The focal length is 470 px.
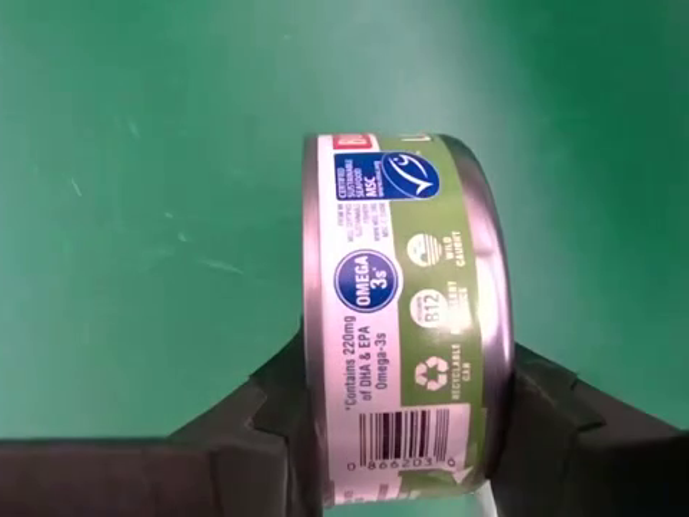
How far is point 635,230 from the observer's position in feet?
0.696

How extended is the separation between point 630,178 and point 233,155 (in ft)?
0.591

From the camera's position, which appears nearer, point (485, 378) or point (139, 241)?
point (485, 378)

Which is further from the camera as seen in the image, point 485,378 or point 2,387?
point 2,387

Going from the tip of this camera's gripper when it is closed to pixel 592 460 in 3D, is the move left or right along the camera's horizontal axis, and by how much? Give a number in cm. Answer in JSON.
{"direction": "right", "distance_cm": 1.8}

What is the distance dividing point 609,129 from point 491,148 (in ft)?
0.181

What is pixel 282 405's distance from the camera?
0.224 feet

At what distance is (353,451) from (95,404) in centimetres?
17.9

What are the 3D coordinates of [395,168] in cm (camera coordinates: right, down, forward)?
(1.0, -1.7, 8.8)

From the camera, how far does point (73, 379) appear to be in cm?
21.0

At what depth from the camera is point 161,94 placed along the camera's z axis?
202mm

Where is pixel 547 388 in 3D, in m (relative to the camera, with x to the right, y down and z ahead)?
(0.031, 0.020, 0.070)

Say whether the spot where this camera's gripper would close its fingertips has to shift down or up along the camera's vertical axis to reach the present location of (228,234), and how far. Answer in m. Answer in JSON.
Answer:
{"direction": "up", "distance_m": 0.030}

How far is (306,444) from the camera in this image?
0.248 ft

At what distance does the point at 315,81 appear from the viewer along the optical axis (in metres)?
0.203

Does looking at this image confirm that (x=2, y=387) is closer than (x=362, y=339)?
No

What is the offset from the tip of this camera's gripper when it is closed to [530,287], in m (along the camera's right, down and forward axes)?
(0.073, -0.006, 0.104)

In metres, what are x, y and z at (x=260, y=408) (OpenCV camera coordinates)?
(-0.012, 0.021, 0.066)

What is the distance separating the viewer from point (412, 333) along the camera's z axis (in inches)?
2.95

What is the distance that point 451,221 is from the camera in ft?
0.267

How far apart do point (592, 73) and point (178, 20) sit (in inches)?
7.20

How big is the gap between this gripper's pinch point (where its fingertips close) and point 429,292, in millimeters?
35

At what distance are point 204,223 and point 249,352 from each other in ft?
0.200

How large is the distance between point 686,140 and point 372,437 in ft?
0.719

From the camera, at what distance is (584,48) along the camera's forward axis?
0.674 ft
